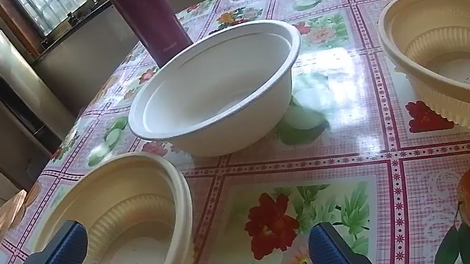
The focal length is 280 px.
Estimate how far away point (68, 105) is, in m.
2.029
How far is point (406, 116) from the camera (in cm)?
14.8
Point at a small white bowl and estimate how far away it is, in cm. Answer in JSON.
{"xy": [220, 94], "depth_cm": 27.1}
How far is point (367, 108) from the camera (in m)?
0.173
